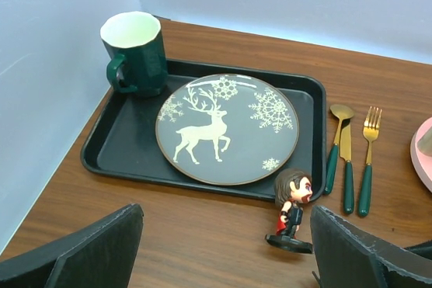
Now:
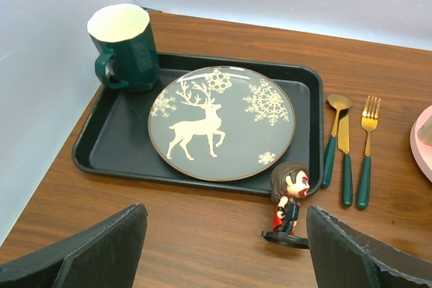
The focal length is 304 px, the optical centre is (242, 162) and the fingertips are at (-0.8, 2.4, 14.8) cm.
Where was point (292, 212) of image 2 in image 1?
[295, 216]
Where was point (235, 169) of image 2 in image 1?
[240, 174]
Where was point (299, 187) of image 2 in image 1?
[302, 193]
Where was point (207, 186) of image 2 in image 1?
[212, 190]
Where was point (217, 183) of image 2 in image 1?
[222, 187]
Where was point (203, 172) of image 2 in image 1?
[208, 176]
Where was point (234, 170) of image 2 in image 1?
[238, 175]
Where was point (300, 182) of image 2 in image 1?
[303, 188]
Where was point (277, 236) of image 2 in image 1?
[281, 240]
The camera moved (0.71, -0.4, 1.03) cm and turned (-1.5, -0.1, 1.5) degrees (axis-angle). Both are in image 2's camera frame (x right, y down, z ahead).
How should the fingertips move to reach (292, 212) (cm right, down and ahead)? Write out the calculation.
Match in image 1: (295, 216)
Lens distortion: small
Corrected for the turn = (295, 216) rotated by (1.5, 0.1, -1.5) degrees = (297, 206)
Parallax in y = 206 - 212 = -6 px, too small to triangulate
Estimated depth ≈ 34.1 cm
Right of the camera = (x - centre x) · depth / focal length = (292 - 242) · 34.1 / 304 = 5.6 cm
Down from the camera = (y - centre y) · depth / focal length = (212 - 162) · 34.1 / 304 = 5.6 cm
From the fingertips = (right, down, depth) - fingertips = (5.6, 5.6, 34.1) - (-0.8, 2.4, 14.8) = (6.4, 3.2, 19.3) cm
Is that point where the fingertips would close? no
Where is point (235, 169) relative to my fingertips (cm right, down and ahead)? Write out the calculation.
Match in image 1: (240, 174)
Lens distortion: small
Corrected for the turn = (240, 174) rotated by (1.5, 0.1, -1.5) degrees = (241, 166)
Parallax in x = 241 - 235 = 6 px, too small to triangulate
Estimated depth ≈ 40.7 cm
Right of the camera = (x - centre x) · depth / focal length = (235 - 242) · 40.7 / 304 = -0.9 cm
Down from the camera = (y - centre y) · depth / focal length = (169 - 162) · 40.7 / 304 = 0.9 cm
From the fingertips = (right, down, depth) - fingertips = (-0.9, 0.9, 40.7) - (-0.8, 2.4, 14.8) = (-0.1, -1.5, 25.9) cm
Is that point where the fingertips would close? no
